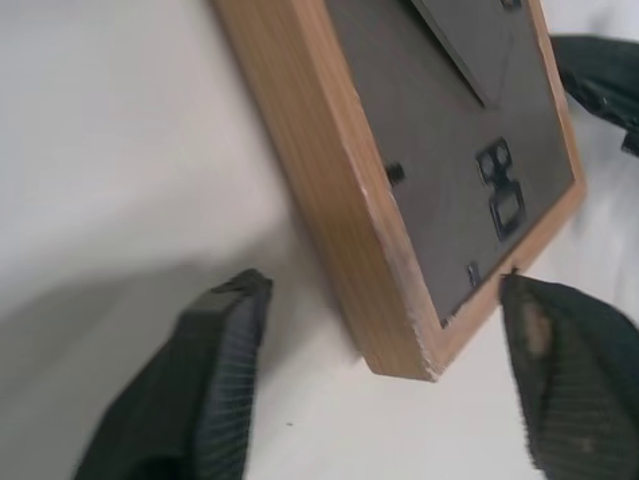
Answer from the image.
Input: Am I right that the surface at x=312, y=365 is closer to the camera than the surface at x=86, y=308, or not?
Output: no
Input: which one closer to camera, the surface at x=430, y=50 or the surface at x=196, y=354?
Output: surface at x=196, y=354
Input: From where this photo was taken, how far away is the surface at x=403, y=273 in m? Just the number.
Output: 0.118
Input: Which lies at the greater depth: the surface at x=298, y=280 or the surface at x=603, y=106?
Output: surface at x=603, y=106
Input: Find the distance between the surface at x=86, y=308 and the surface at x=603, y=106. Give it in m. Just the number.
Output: 0.224
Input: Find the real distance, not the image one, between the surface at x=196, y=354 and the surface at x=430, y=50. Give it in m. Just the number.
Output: 0.099
